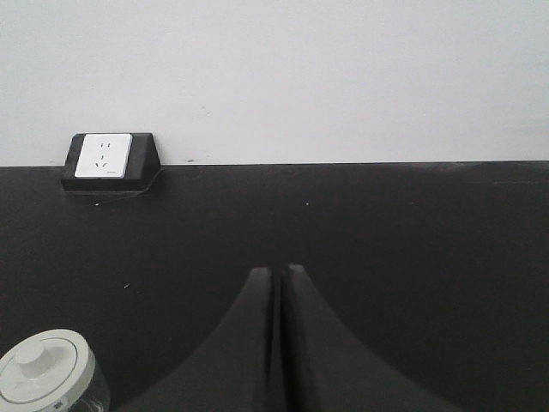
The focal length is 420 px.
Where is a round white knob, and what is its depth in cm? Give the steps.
Location: (33, 360)
Opposite edges: (24, 345), (42, 374)
Apparent span = sqrt((42 - 24)^2 + (374 - 345)^2) = 34 px
Physical span ≈ 2.8 cm
Distance from the camera = focal length * physical span / apparent span = 420 * 2.8 / 34 = 34.6 cm
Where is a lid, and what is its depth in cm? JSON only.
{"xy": [46, 372], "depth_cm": 34.6}
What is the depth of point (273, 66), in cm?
67.1
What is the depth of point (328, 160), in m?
0.76
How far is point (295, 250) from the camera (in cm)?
56.9
